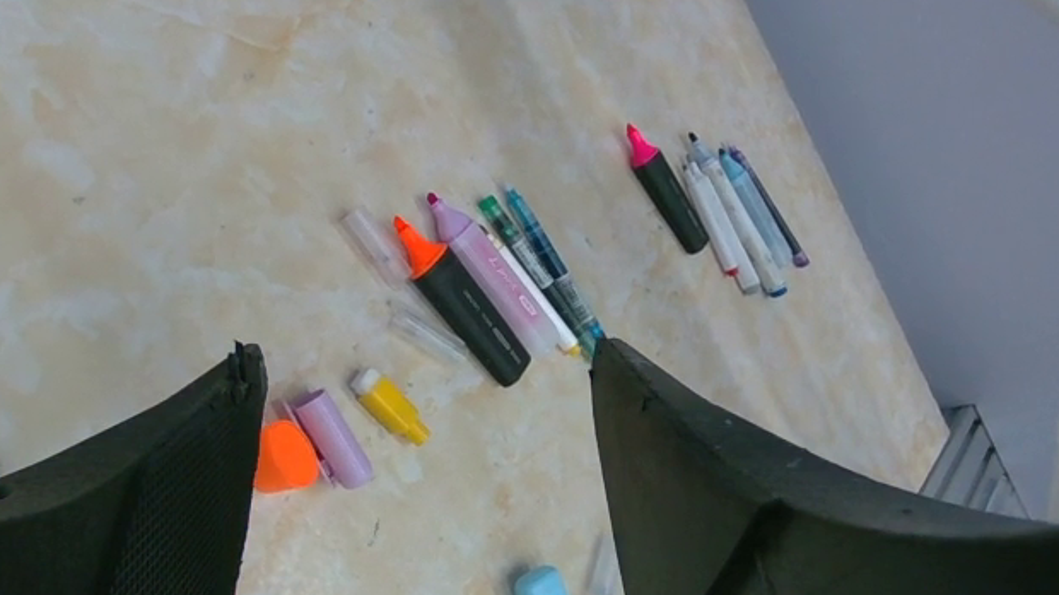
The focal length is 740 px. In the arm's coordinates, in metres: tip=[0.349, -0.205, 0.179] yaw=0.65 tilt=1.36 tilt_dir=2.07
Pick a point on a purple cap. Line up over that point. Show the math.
Purple cap: pixel (313, 411)
Spot straight below the gripper: (183, 470)
Error right in the picture ~ 0.041 m
Error up in the picture ~ 0.024 m
Picture right, in the arm's axes = (cos(yaw), sin(yaw)) = (cos(0.65), sin(0.65)) = (0.796, 0.605)
Picture up, in the arm's axes = (-sin(yaw), cos(yaw)) = (-0.605, 0.796)
Move = error right * picture right + error up * picture up = 0.041 * (0.796, 0.605) + 0.024 * (-0.605, 0.796) = (0.018, 0.044) m
Goal = tip + move = (0.349, -0.205) + (0.018, 0.044) = (0.367, -0.161) m
Length of the move = sqrt(0.018**2 + 0.044**2) = 0.048 m
Lined up to begin with (within 0.02 m)? 0.048 >= 0.02, so no
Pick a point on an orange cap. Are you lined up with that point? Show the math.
Orange cap: pixel (287, 471)
Spot straight below the gripper: (183, 470)
Error right in the picture ~ 0.029 m
Error up in the picture ~ -0.001 m
Picture right, in the arm's axes = (cos(yaw), sin(yaw)) = (cos(0.65), sin(0.65)) = (0.796, 0.605)
Picture up, in the arm's axes = (-sin(yaw), cos(yaw)) = (-0.605, 0.796)
Move = error right * picture right + error up * picture up = 0.029 * (0.796, 0.605) + (-0.001) * (-0.605, 0.796) = (0.024, 0.017) m
Goal = tip + move = (0.349, -0.205) + (0.024, 0.017) = (0.373, -0.188) m
Length of the move = sqrt(0.024**2 + 0.017**2) = 0.029 m
Lined up (within 0.02 m)? 0.029 >= 0.02, so no
